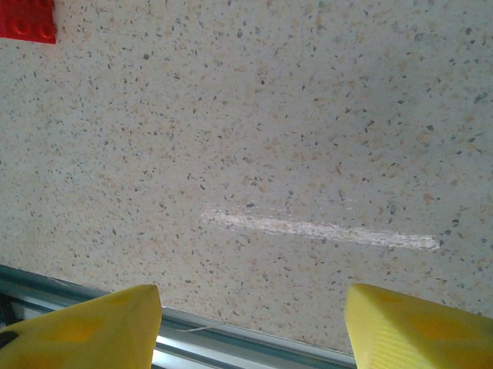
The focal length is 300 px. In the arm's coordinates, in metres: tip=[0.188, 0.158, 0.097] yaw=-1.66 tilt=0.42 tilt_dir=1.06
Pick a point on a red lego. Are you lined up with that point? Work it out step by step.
Red lego: pixel (26, 19)
Spot straight below the gripper: (310, 205)
Offset right in the image ≈ -0.174 m
Offset up in the image ≈ 0.108 m
Image right, in the arm's axes = (cos(yaw), sin(yaw)) = (cos(-1.66), sin(-1.66)) = (-0.089, -0.996)
Image up, in the arm's axes = (-sin(yaw), cos(yaw)) = (0.996, -0.089)
Move = offset right × image right + offset up × image up = -0.174 × (-0.089, -0.996) + 0.108 × (0.996, -0.089) = (0.123, 0.164) m
Goal = tip + move = (0.188, 0.158) + (0.123, 0.164) = (0.311, 0.322) m
Length of the move = √(0.123² + 0.164²) = 0.205 m
Lined up (within 0.02 m)? 0.205 ≥ 0.02, so no
